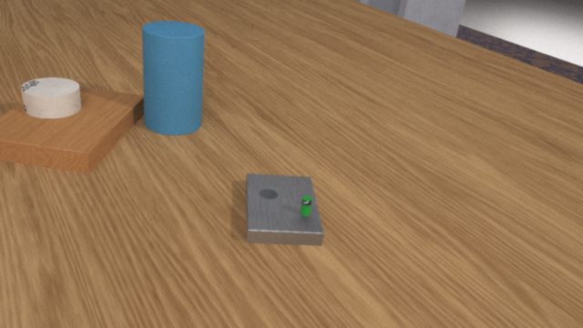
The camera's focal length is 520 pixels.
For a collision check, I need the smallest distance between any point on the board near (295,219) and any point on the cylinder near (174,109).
0.092 metres
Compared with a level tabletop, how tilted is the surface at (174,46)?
90°
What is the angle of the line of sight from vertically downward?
62°
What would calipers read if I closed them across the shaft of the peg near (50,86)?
0.042 metres
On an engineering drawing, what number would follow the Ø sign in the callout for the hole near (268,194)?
0.013 metres
